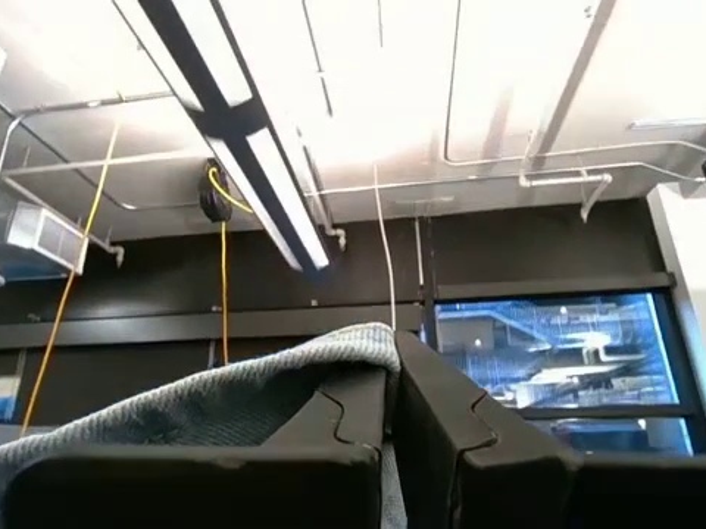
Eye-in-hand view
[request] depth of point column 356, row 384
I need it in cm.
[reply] 7.7 centimeters
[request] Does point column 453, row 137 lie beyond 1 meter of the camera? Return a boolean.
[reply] true
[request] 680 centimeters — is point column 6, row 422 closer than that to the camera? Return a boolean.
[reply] true
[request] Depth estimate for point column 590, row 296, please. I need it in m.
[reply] 3.461 meters
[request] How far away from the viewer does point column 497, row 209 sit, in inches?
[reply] 149.6 inches
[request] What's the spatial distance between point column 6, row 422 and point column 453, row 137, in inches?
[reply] 154.0 inches
